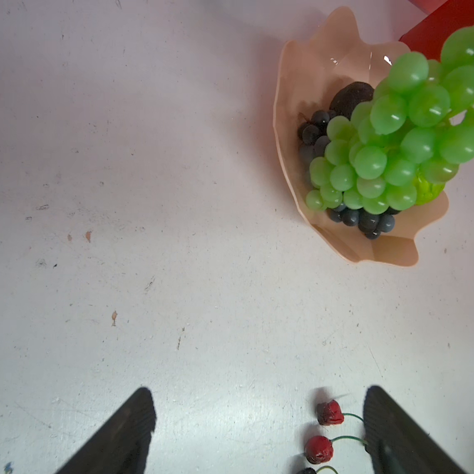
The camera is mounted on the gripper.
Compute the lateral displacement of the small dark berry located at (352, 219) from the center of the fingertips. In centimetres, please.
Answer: Right by 9.9 cm.
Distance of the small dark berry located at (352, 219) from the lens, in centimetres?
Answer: 28.5 cm.
